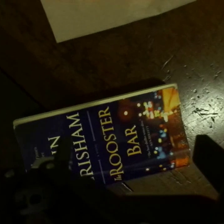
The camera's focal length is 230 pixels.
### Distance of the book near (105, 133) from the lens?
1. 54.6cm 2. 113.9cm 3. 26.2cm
3. 26.2cm

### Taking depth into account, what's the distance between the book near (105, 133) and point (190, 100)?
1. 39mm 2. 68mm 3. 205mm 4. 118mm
4. 118mm

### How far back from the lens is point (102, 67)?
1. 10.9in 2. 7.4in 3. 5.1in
1. 10.9in

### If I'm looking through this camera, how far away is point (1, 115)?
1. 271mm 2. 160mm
1. 271mm

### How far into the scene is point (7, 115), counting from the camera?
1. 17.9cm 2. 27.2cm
2. 27.2cm

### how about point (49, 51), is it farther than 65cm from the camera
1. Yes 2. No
2. No

